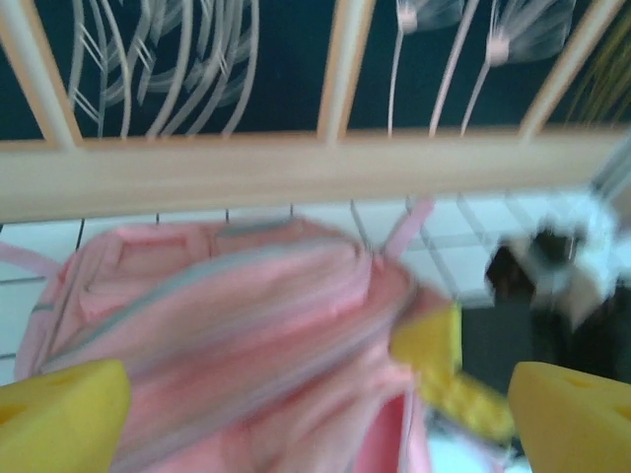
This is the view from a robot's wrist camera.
Between the point at (461, 202) and the point at (477, 309), how far is it in cm? around 54.1cm
Tell me the distance from the camera to the point at (455, 217). In cm, please. around 65.8cm
How far away from the viewer does the point at (477, 309) sit in cm? around 18.7cm
Please tell me the depth of the point at (461, 202) as seen from the camera. In cm, please. around 68.7cm
For this image, is the point at (502, 397) less than 9cm away from the camera? (yes/no) no
Find the distance between the point at (73, 103) and the camera. In cm, please. around 45.5cm
How much distance lies between the point at (73, 103) and the point at (233, 120), point to point in cm? around 18.7cm
Of the point at (233, 120) and the point at (369, 200), which is a longer way from the camera? the point at (369, 200)
